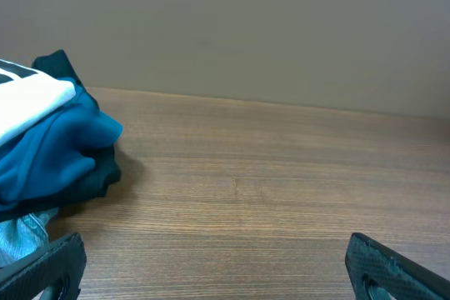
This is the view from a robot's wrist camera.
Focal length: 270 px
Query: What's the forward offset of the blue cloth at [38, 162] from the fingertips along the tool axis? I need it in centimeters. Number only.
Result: 13.5
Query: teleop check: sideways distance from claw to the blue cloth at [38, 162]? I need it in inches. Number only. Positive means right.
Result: -6.1
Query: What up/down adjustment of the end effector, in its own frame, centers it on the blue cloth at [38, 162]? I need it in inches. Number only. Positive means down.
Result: 1.6
